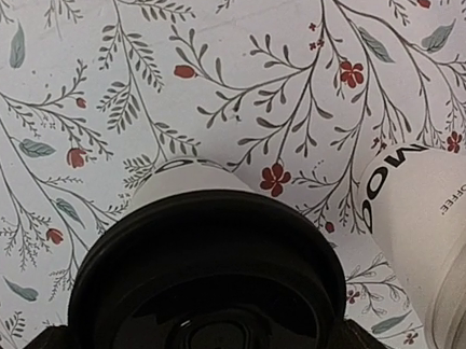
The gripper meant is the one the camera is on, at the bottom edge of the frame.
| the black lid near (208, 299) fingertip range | 1.5cm |
